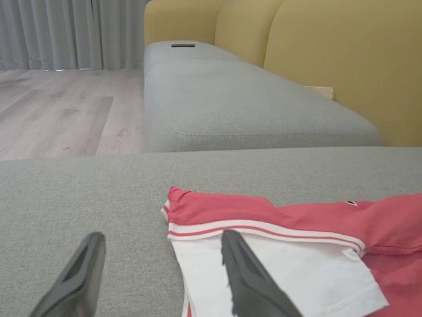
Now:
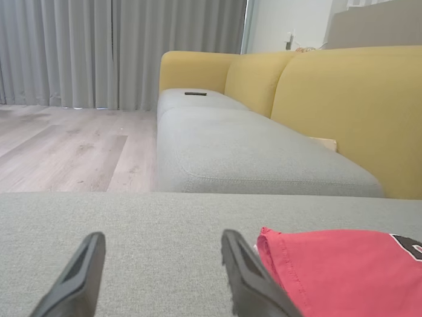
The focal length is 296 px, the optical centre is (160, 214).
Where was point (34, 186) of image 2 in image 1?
[18, 156]
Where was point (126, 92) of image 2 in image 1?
[110, 50]
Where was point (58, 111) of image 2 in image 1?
[39, 74]
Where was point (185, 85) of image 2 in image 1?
[172, 37]
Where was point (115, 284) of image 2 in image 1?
hidden
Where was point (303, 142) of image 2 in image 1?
[297, 91]
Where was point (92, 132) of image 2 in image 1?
[76, 95]
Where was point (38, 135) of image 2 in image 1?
[20, 102]
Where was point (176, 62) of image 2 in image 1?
[161, 11]
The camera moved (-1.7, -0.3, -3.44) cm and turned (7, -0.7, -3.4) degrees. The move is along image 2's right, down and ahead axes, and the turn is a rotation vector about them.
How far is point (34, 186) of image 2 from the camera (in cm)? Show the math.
In image 1: (18, 156)
Lens distortion: small
Corrected for the turn = (18, 156) rotated by (-7, 0.7, 3.4) degrees = (27, 185)
Disparity in x = 27 - 34 = -7 px, too small to triangulate
Depth by eye ~ 144.1 cm
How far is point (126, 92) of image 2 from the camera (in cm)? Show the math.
In image 1: (110, 50)
Lens distortion: small
Corrected for the turn = (110, 50) rotated by (-7, 0.7, 3.4) degrees = (125, 92)
Disparity in x = 125 - 126 = -1 px, too small to triangulate
Depth by eye ~ 370.9 cm
